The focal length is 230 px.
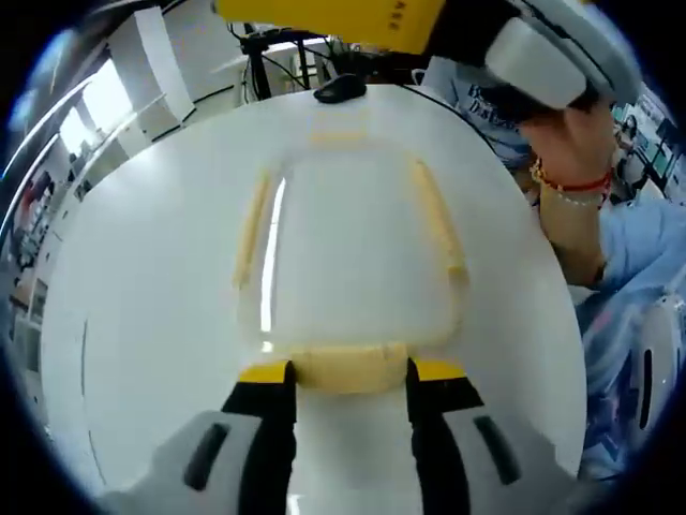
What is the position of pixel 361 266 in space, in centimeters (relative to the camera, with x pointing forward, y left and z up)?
(15.4, -0.9, -0.7)

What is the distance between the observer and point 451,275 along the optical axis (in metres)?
0.145

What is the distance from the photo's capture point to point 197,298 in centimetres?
15.0

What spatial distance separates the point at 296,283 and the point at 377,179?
11.7 cm

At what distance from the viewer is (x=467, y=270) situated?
0.145 m

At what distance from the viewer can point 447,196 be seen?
7.13 inches

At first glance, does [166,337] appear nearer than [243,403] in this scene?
No

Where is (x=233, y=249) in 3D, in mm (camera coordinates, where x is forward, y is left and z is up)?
(170, 96, 6)

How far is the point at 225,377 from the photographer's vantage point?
0.120 meters

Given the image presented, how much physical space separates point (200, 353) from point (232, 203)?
14.2cm

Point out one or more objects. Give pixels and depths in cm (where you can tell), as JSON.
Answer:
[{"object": "round white table", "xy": [139, 322]}, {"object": "storage box", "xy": [348, 275], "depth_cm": 15.2}]

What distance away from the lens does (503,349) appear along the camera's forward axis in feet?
0.377

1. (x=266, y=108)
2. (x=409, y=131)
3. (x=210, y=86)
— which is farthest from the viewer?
(x=210, y=86)

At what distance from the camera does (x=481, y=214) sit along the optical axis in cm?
17.0

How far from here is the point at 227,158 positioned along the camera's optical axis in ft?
0.806

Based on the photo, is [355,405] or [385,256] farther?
[385,256]

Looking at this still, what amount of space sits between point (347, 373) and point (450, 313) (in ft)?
0.246

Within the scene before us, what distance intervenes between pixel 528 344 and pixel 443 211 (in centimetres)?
12.6
